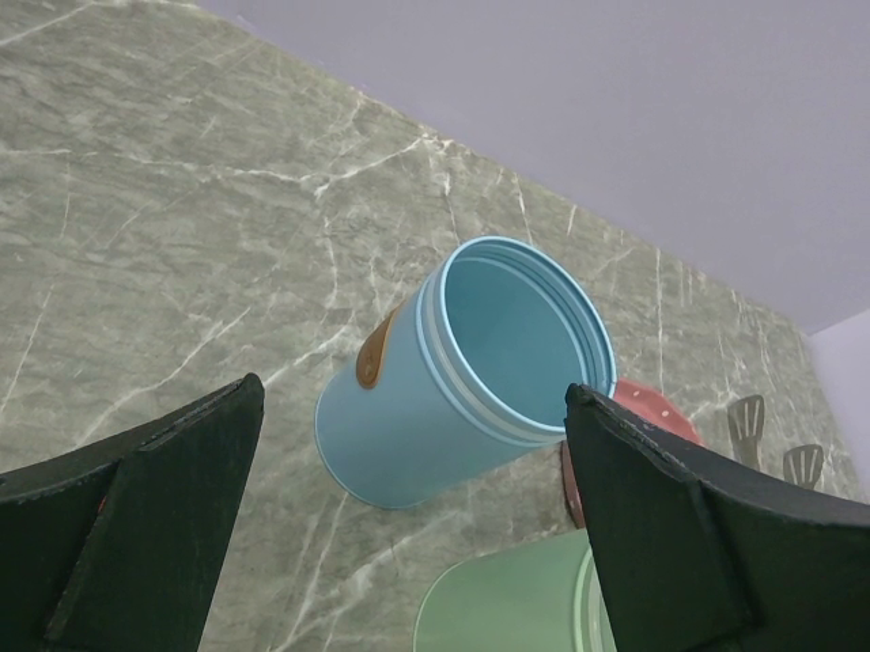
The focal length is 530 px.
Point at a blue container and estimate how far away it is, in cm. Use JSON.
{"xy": [487, 345], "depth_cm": 33.9}
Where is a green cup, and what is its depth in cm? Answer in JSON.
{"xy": [526, 598], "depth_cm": 24.3}
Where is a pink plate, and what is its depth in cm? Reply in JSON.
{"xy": [642, 400], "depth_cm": 50.7}
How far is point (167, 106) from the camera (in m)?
0.40
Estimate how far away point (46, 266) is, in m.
0.30
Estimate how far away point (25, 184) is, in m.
0.32
